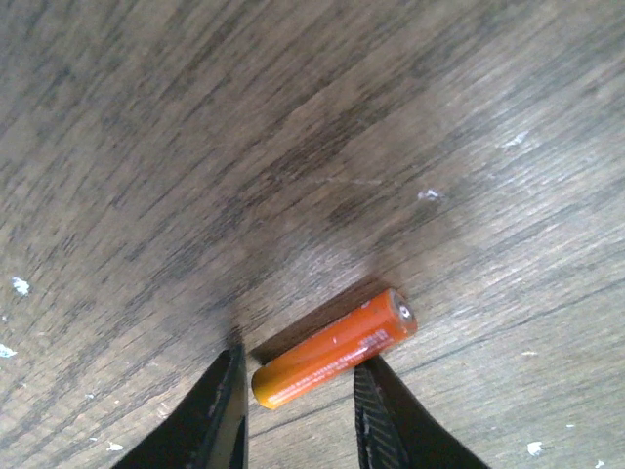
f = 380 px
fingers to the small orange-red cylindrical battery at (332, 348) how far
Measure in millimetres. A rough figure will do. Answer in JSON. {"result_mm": 15}
